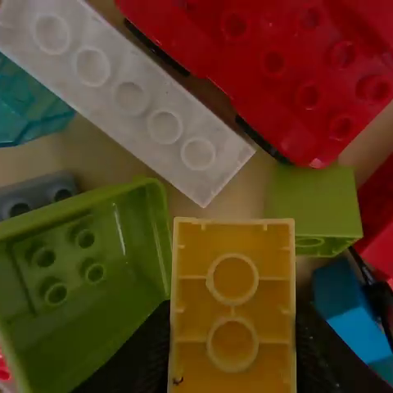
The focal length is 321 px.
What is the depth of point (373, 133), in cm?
13.4
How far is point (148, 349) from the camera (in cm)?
6.4
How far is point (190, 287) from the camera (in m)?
0.083
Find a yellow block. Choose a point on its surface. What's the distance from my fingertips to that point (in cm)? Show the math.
Where the fingertips would meet: pixel (233, 315), depth ≈ 9.5 cm
Yellow block: pixel (233, 305), depth ≈ 8.0 cm
Forward = object depth - fingertip depth = 8.0 - 9.5 = -1.5 cm
Right of the fingertips ≈ 0.0 cm
Down from the fingertips ≈ -0.8 cm
Total distance = sqrt(forward^2 + right^2 + down^2) = sqrt((-1.5)^2 + 0.0^2 + (-0.8)^2) = 1.7 cm
